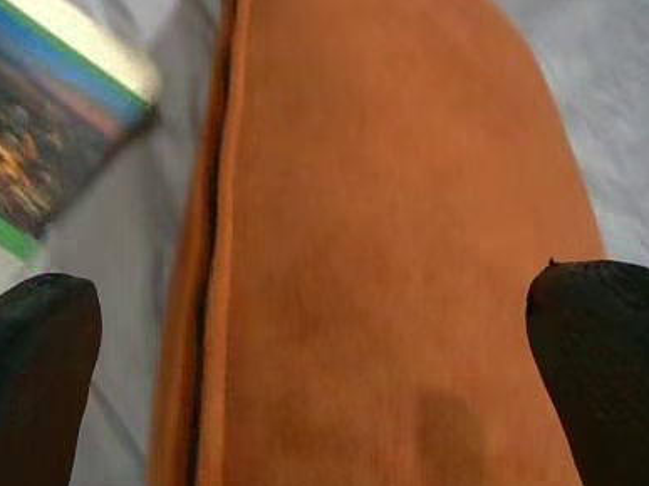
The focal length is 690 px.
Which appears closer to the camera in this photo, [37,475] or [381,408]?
[37,475]

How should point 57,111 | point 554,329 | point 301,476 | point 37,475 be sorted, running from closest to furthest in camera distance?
1. point 37,475
2. point 554,329
3. point 301,476
4. point 57,111

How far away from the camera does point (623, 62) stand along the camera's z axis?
0.613m

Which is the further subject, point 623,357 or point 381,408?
point 381,408

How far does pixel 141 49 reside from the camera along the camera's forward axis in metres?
0.282

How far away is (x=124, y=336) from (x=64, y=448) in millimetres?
156

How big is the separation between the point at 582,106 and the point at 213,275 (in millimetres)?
427

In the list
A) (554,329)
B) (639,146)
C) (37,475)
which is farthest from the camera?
(639,146)

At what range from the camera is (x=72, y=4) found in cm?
26.7

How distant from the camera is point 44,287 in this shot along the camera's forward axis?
0.089 m

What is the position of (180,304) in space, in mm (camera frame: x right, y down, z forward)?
(-45, 19, 210)

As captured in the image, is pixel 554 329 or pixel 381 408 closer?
pixel 554 329

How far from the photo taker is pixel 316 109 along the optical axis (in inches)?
9.87

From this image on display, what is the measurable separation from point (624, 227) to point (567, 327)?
0.467 meters

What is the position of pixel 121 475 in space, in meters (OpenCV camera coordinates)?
(-0.067, 0.077, 0.222)

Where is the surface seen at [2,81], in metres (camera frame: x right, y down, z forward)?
(-0.116, -0.058, 0.236)

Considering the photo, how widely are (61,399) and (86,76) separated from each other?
0.202m

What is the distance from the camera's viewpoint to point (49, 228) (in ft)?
0.760

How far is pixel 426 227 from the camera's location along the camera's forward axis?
237 millimetres

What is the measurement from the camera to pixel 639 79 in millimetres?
624

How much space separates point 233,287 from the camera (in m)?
0.198

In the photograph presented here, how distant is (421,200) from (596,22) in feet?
1.453
